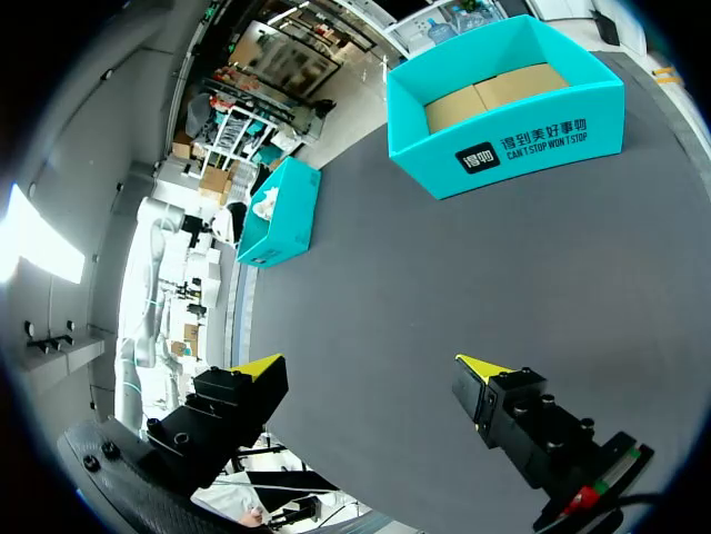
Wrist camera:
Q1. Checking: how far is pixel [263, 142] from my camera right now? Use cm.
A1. Roughly 322.5 centimeters.

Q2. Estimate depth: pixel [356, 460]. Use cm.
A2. Somewhere near 39.2 centimeters.

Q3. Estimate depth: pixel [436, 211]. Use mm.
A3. 398 millimeters or so.

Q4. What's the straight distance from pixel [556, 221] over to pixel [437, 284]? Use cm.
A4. About 21.6 centimeters apart.

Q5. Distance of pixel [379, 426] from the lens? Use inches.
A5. Roughly 14.9 inches from the viewpoint.

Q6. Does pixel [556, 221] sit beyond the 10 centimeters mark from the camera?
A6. Yes.

